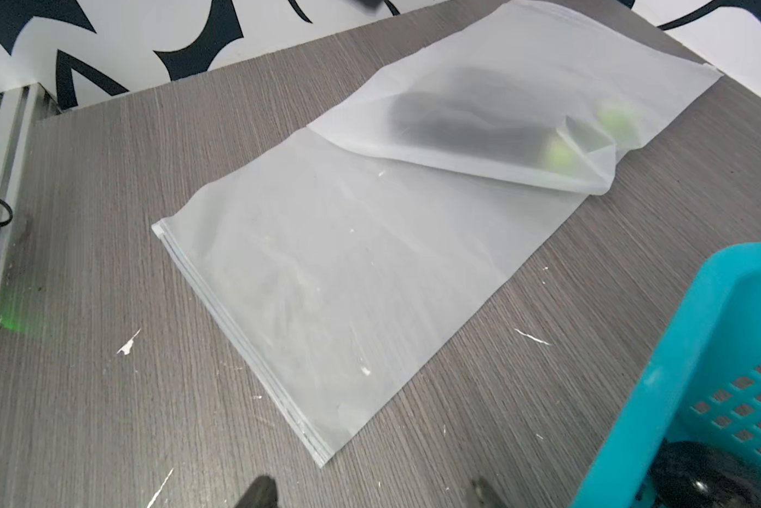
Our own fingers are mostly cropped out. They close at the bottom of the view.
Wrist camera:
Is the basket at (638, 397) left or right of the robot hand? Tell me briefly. Right, no doubt.
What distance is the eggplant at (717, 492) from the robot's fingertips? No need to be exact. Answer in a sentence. Distance is 7 inches.
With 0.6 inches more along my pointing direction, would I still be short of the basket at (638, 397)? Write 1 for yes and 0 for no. 1
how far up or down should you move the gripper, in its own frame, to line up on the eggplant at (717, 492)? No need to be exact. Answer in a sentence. Shift 3 inches down.
